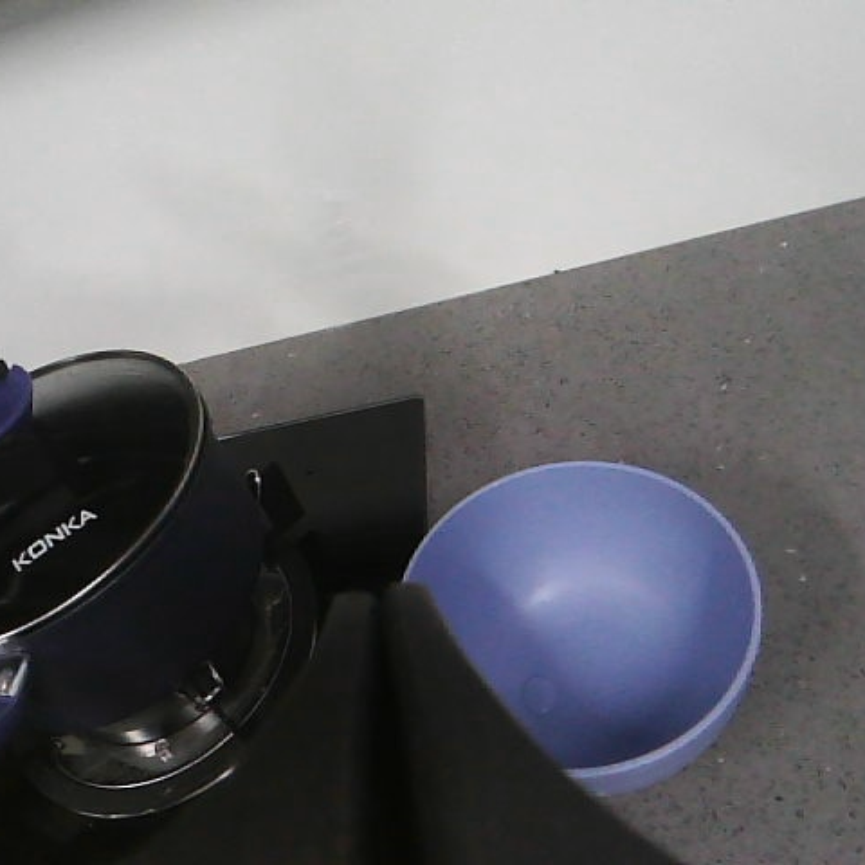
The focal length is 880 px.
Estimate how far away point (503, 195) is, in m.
0.600
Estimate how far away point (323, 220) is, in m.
0.612
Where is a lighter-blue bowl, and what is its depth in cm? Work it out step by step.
Location: (593, 586)
Opposite edges: (509, 477), (715, 737)
Span in pixels = sqrt((715 - 509)^2 + (737 - 477)^2) = 332 px
Physical span: about 14.7 cm
Depth = focal length * physical span / span in pixels = 880 * 14.7 / 332 = 39.0 cm
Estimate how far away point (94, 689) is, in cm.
37.4
